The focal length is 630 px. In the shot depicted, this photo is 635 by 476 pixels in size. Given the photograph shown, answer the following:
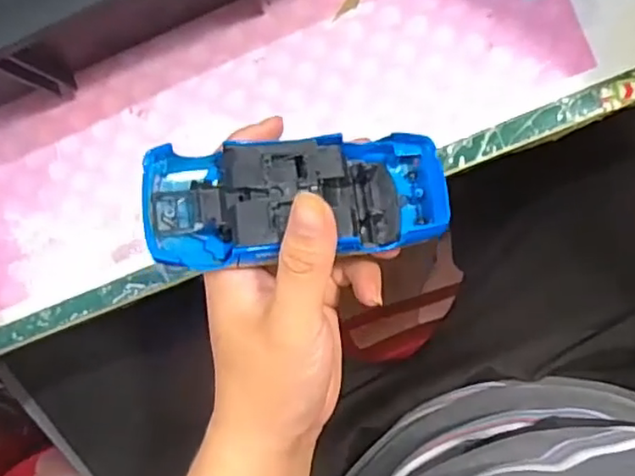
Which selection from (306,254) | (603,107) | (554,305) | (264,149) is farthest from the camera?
(554,305)

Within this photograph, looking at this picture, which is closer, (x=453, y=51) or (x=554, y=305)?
(x=453, y=51)

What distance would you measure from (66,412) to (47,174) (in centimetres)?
21.6

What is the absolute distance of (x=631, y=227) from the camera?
0.438 m

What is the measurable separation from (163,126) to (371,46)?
0.130 meters

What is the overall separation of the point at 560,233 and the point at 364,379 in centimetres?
18.2

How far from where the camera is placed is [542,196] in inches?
18.09

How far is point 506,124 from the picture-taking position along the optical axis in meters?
0.346

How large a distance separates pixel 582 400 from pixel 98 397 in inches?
13.97

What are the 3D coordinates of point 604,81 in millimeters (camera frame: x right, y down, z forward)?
(156, -85, 342)

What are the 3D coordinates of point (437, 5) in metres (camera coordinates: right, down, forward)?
(0.068, -0.132, 0.355)

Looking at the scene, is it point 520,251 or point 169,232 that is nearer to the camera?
point 169,232

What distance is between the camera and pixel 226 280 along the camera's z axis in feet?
0.924

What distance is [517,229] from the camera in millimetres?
467

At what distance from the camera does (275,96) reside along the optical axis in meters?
0.362

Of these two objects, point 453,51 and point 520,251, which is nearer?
point 453,51

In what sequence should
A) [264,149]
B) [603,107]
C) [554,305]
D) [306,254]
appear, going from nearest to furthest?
[306,254] < [264,149] < [603,107] < [554,305]

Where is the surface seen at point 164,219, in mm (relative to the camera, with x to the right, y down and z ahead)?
(-67, -8, 277)

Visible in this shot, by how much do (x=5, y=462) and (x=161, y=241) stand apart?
69.1 cm

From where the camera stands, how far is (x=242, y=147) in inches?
10.64

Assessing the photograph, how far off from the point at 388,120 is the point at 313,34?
0.068m

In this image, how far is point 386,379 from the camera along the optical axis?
47.3cm

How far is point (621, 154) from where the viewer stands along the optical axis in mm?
438
